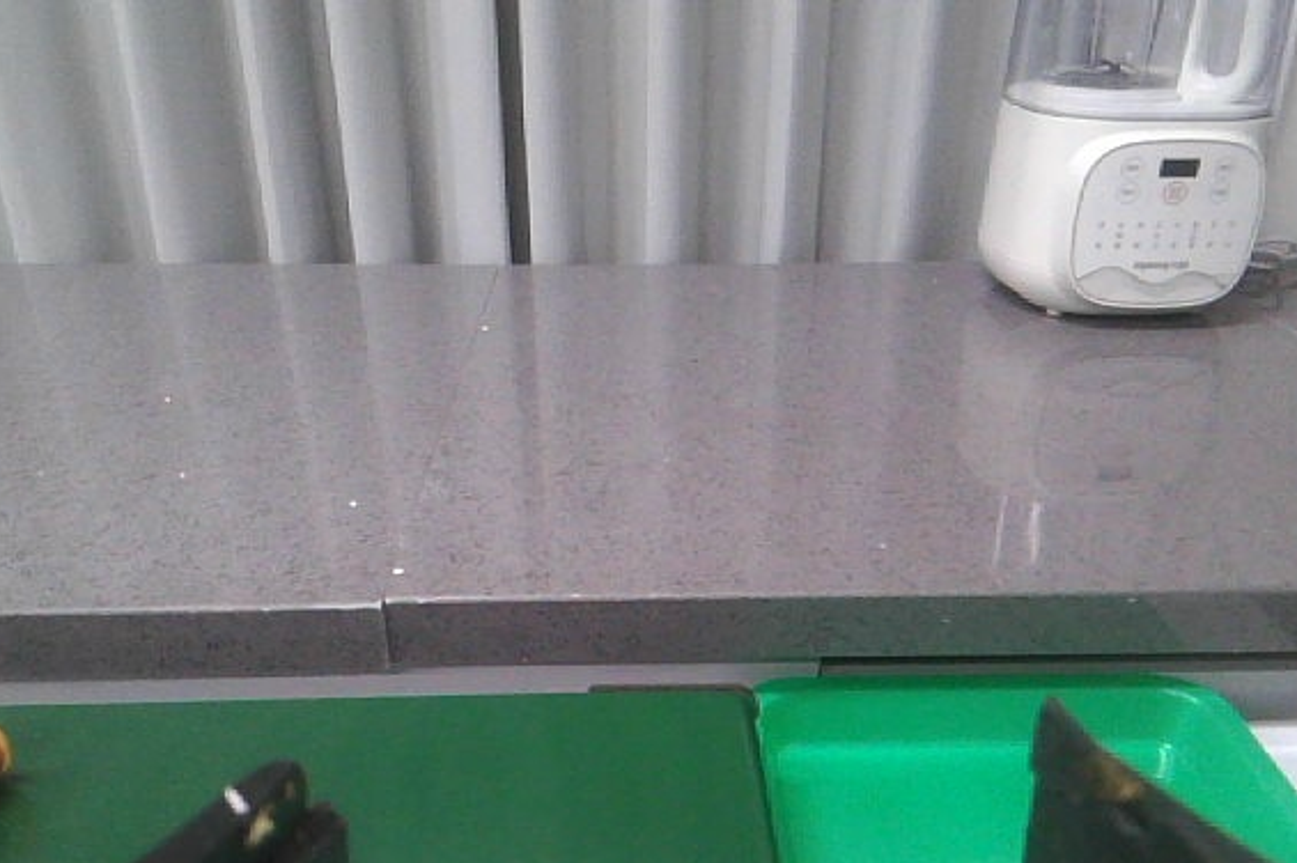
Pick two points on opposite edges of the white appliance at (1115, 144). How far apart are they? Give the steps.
Real span ≈ 20.9 cm
Endpoints: (1000, 124), (1264, 171)
Apparent span = √((1264 − 1000)² + (171 − 124)²) = 268 px
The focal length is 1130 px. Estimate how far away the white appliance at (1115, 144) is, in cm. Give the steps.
Distance from the camera = focal length × real span ÷ apparent span = 1130 × 20.9 ÷ 268 = 88.1 cm
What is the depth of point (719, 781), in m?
0.490
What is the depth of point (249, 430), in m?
0.759
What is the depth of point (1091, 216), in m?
0.911
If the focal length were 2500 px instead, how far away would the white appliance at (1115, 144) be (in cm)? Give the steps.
Distance from the camera = focal length × real span ÷ apparent span = 2500 × 20.9 ÷ 268 = 195.0 cm
